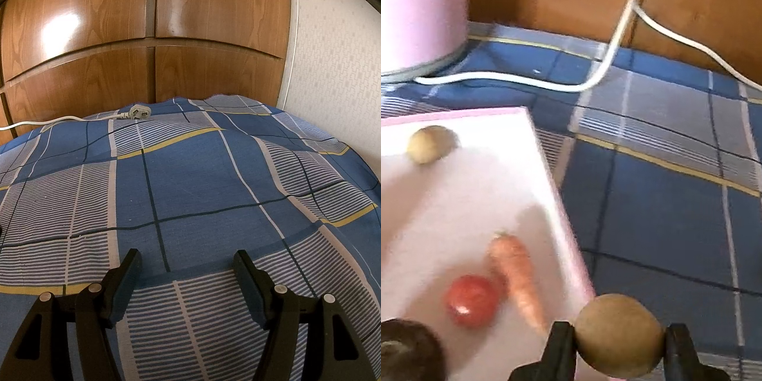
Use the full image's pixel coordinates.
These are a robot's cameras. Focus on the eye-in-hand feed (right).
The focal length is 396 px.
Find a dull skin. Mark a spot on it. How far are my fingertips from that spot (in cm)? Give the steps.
Where the fingertips would meet: at (616, 332), depth ≈ 13.1 cm
Dull skin: at (619, 340), depth ≈ 10.9 cm
Forward = object depth - fingertip depth = 10.9 - 13.1 = -2.2 cm
Right of the fingertips ≈ 0.1 cm
Down from the fingertips ≈ -0.4 cm
Total distance = √(forward² + right² + down²) = √((-2.2)² + 0.1² + (-0.4)²) = 2.2 cm
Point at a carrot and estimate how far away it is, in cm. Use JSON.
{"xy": [518, 277], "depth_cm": 19.6}
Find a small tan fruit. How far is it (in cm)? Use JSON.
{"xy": [431, 143], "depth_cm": 24.6}
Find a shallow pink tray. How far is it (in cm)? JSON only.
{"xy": [550, 197], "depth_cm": 22.2}
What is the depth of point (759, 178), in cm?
34.8
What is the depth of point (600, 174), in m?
0.293
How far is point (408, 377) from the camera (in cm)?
14.1
